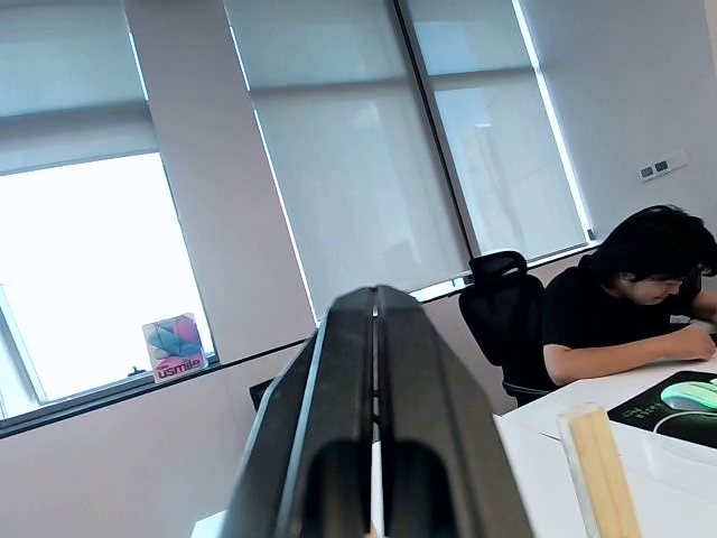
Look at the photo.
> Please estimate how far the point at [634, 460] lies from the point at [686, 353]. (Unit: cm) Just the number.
44.8
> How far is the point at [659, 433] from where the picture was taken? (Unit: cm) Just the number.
58.1
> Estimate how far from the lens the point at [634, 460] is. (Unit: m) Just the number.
0.534
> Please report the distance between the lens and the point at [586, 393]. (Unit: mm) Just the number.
800
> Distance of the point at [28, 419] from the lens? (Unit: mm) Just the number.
1414
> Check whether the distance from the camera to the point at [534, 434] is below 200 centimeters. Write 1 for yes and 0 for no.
1
